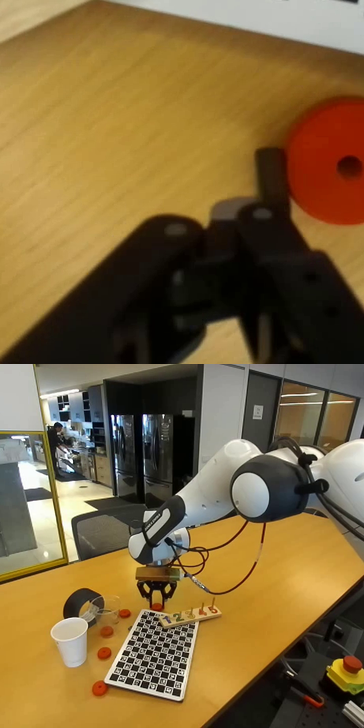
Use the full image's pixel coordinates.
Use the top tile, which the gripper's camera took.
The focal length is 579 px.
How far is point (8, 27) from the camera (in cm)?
14.2
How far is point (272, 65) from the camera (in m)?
0.168
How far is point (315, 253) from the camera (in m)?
0.104
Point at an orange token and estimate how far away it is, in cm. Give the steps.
Location: (350, 195)
Edges: (344, 96), (355, 224)
Apparent size = √((355 - 344)² + (224 - 96)²) = 128 px
Physical size ≈ 3.7 cm
Depth = focal length × physical size / apparent size = 579 × 3.7 / 128 = 16.7 cm
